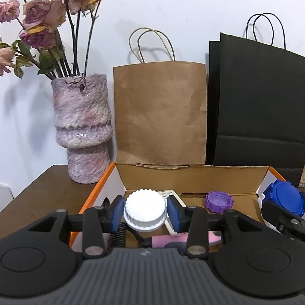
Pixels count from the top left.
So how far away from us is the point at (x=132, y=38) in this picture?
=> 35.9 centimeters
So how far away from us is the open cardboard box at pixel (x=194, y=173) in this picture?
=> 33.1 centimeters
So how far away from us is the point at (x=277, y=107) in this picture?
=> 28.3 centimeters
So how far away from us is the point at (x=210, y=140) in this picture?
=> 35.4 centimeters
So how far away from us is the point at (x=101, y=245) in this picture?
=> 6.1 centimeters
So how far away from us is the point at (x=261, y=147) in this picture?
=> 31.3 centimeters
